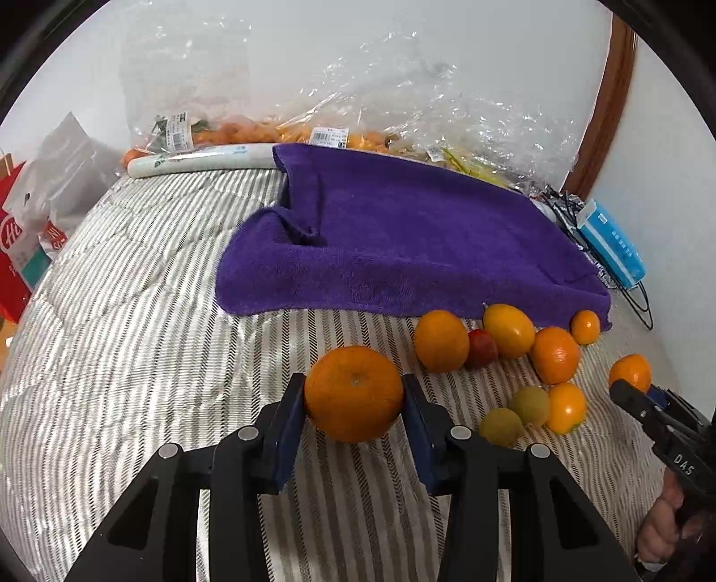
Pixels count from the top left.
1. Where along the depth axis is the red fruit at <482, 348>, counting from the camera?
0.150 m
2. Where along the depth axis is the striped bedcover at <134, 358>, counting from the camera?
0.124 m
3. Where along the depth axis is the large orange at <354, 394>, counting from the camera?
0.095 m
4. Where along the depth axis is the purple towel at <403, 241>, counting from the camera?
0.228 m
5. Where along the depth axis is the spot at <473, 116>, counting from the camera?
0.338 m
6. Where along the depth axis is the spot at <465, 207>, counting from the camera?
0.308 m
